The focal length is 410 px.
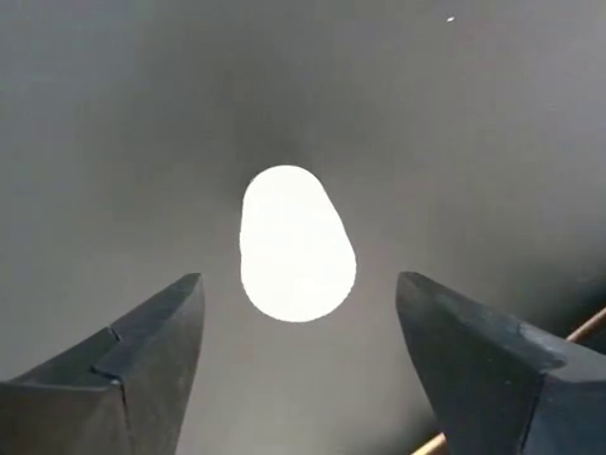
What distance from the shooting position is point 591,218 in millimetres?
180

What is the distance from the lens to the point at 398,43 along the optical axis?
0.147 meters

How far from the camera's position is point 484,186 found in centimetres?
17.0

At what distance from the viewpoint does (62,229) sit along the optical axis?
159mm

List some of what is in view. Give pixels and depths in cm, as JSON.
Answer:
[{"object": "upright white medicine bottle", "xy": [298, 244], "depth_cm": 10.8}]

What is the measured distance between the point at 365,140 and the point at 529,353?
106mm

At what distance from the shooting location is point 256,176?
159 millimetres

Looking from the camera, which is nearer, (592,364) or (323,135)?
(592,364)

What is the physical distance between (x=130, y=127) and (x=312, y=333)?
0.381 ft

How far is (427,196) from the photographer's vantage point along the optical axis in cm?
16.9

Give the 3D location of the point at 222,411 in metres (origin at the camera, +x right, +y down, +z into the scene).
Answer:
(-0.040, 0.091, 0.200)

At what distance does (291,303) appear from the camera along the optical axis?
0.106 meters

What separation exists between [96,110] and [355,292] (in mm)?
127

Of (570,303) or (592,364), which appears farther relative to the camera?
(570,303)

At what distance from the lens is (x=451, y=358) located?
8.4 cm

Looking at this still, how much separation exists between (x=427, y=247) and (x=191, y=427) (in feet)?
0.475

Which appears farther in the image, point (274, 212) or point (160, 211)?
point (160, 211)

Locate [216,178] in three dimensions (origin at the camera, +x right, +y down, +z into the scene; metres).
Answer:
(-0.034, -0.019, 0.158)
